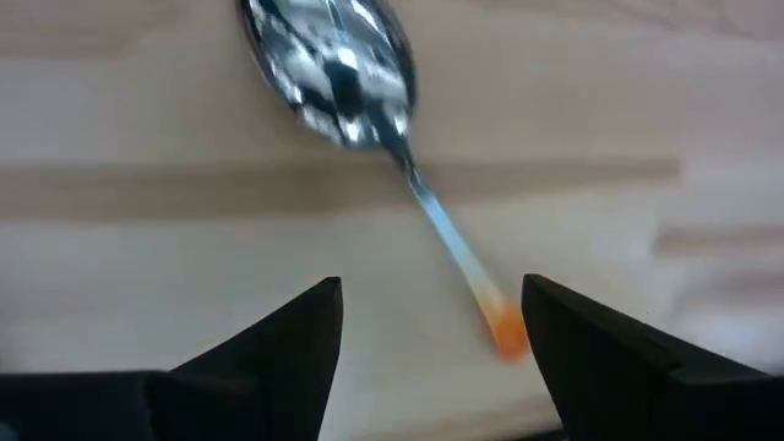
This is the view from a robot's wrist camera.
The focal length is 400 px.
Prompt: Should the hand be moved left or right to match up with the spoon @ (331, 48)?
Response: Looks like left.

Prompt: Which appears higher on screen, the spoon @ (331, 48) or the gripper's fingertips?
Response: The spoon @ (331, 48) is higher in the photo.

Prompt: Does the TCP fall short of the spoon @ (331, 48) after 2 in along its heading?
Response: No.

